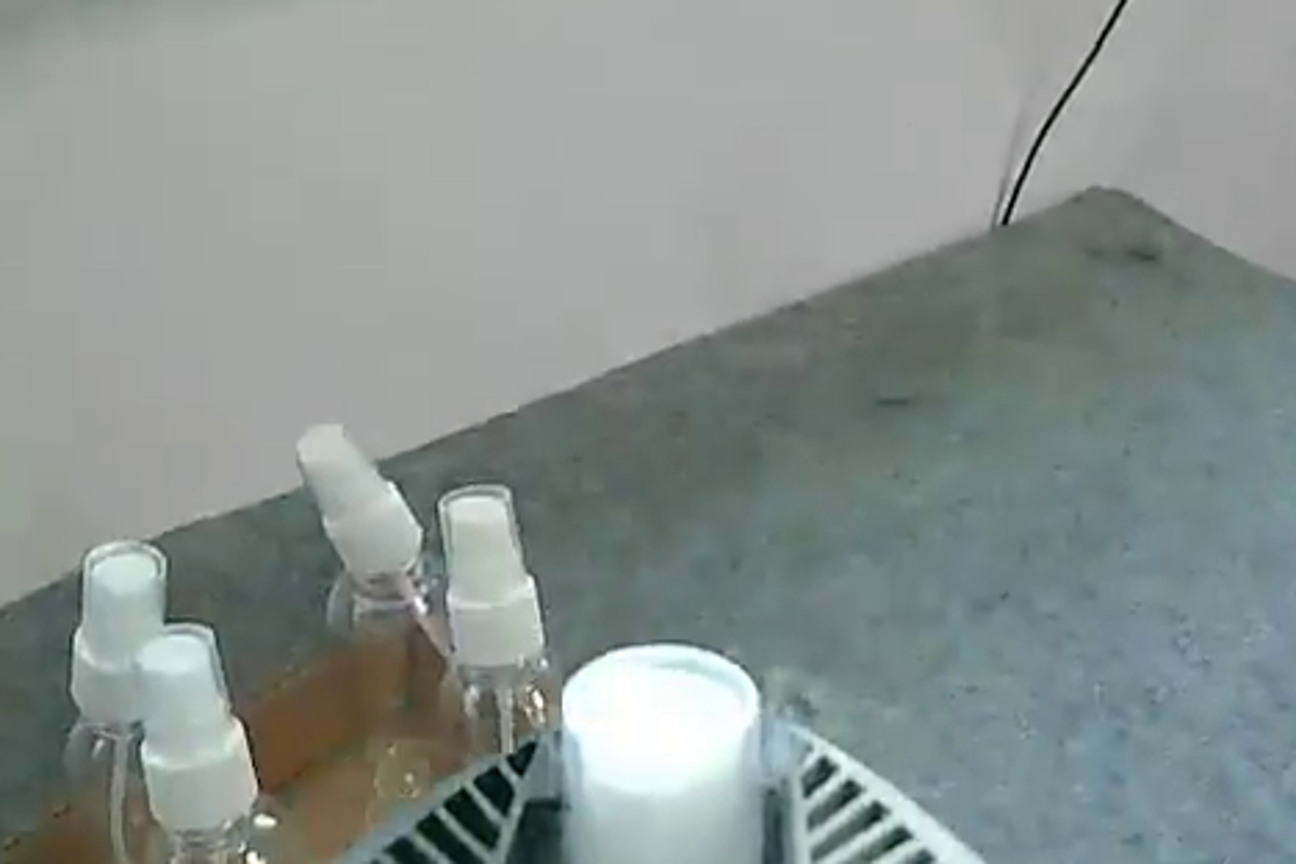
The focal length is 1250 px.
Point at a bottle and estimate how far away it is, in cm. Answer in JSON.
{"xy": [505, 688], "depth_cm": 31.9}
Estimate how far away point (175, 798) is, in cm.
27.0
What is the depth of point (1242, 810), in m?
0.409
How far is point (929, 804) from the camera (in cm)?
41.0
